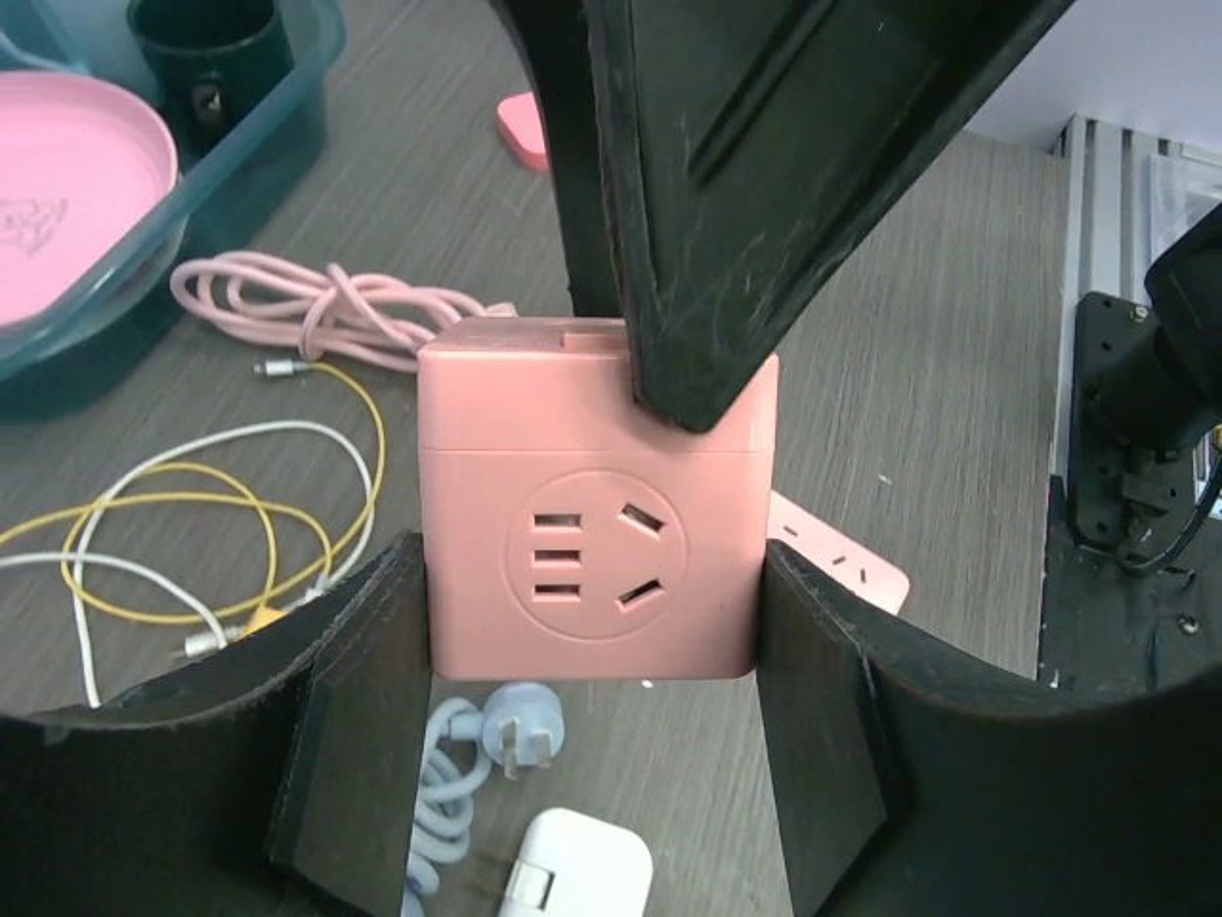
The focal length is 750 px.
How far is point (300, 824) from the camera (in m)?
0.075
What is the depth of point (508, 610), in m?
0.126
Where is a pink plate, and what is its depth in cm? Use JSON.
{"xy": [86, 151], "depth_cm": 44.7}
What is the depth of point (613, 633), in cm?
12.8
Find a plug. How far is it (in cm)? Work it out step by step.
Pixel: (613, 524)
Endpoints: (422, 499), (768, 499)
Size in pixels = 768 - 422 = 346 px
Actual size ≈ 5.7 cm
Distance = focal length × actual size / size in pixels = 750 × 5.7 / 346 = 12.4 cm
